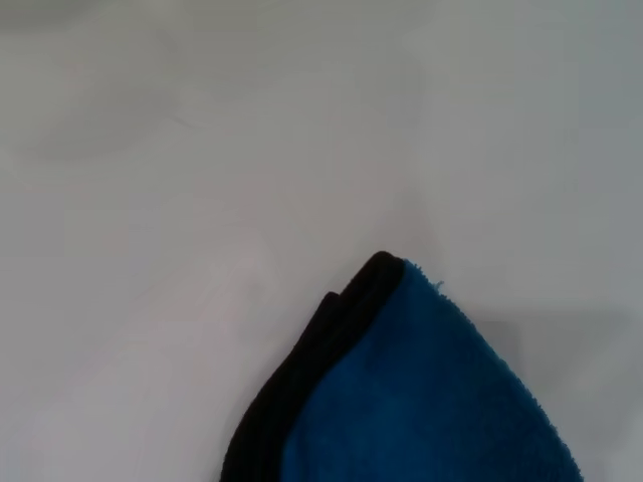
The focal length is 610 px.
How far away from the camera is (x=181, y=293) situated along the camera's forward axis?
19.0 cm

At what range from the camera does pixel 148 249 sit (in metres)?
0.192

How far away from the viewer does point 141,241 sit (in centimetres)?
19.2

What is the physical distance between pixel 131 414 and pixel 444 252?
11.3 centimetres

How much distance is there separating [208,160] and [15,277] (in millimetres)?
68

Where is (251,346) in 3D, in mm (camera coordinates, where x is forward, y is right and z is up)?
(190, -24, -33)

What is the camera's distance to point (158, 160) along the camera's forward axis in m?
0.200

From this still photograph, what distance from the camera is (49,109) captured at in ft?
0.647

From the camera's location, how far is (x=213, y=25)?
0.216 m

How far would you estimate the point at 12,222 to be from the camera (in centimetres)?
18.7

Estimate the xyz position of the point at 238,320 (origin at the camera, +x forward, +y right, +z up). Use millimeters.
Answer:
(192, -28, -25)

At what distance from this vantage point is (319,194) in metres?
0.208

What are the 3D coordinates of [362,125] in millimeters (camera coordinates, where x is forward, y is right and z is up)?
(218, 12, 42)

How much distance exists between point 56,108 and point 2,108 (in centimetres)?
1.7

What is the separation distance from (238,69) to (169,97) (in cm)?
2.6

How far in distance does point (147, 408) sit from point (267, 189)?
0.078m

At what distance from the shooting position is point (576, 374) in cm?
21.0

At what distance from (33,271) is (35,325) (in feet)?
0.054
